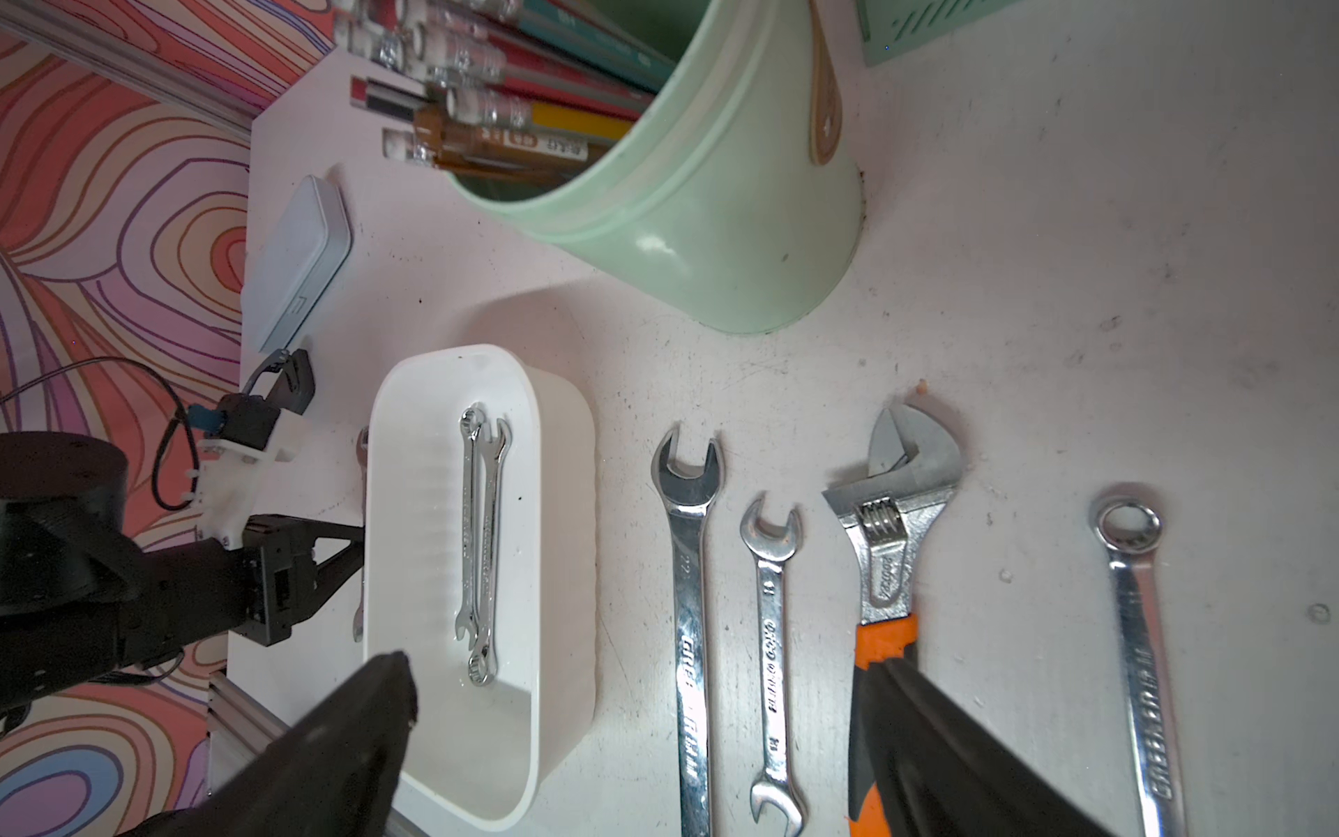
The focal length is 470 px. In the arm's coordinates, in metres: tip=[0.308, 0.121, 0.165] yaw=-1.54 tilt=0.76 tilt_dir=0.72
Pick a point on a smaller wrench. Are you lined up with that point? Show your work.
Smaller wrench: pixel (471, 420)
Going straight down, the gripper lands at: (818, 561)
Offset right in the picture ~ -0.259 m
Offset up in the picture ~ 0.076 m
Picture right, in the arm's axes = (cos(yaw), sin(yaw)) = (cos(-1.54), sin(-1.54)) = (0.031, -1.000)
Picture up, in the arm's axes = (-sin(yaw), cos(yaw)) = (1.000, 0.031)
Move = offset right * picture right + offset up * picture up = -0.259 * (0.031, -1.000) + 0.076 * (1.000, 0.031) = (0.068, 0.261) m
Goal = tip + move = (0.308, 0.121) + (0.068, 0.261) = (0.376, 0.382) m
Length of the move = sqrt(0.068**2 + 0.261**2) = 0.270 m
Lined up (within 0.02 m)? 0.270 >= 0.02, so no
